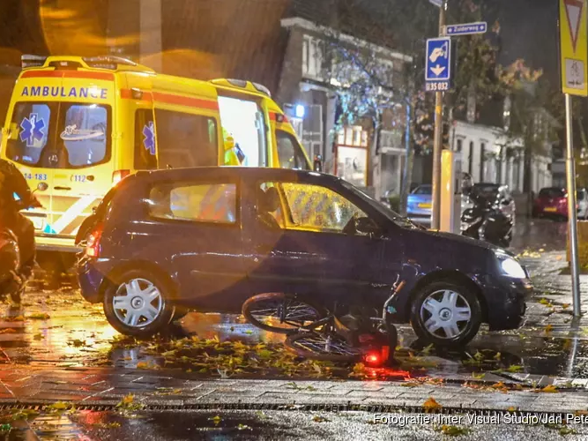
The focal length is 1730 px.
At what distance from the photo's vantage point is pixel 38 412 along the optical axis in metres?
11.2

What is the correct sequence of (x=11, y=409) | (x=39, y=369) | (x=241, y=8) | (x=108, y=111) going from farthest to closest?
(x=241, y=8) > (x=108, y=111) > (x=39, y=369) > (x=11, y=409)

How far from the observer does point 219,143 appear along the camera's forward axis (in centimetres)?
2660

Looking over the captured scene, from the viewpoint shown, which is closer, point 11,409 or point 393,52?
point 11,409

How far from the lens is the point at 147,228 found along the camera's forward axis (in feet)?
54.3

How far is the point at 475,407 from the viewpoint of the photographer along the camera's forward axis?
11.3m

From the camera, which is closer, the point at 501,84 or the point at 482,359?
the point at 482,359

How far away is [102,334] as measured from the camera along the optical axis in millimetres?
16928

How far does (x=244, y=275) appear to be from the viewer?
16.1 metres

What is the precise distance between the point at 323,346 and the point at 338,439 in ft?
16.6

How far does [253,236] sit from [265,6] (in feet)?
121

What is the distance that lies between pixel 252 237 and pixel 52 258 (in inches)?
430

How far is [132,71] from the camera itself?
23.5m

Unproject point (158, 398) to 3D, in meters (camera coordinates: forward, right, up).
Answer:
(11.79, -0.93, -1.21)

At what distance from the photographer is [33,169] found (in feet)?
77.2

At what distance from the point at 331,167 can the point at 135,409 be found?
50.8 metres

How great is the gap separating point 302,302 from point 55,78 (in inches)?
338

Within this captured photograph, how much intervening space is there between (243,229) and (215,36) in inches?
1210

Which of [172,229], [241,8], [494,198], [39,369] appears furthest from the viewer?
[241,8]

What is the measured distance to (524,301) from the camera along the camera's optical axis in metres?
16.4

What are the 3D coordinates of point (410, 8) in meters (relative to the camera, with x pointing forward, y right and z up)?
(55.77, 3.76, 6.85)

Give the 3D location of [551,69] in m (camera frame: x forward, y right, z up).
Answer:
(79.09, 11.81, 6.93)

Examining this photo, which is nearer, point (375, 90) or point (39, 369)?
point (39, 369)
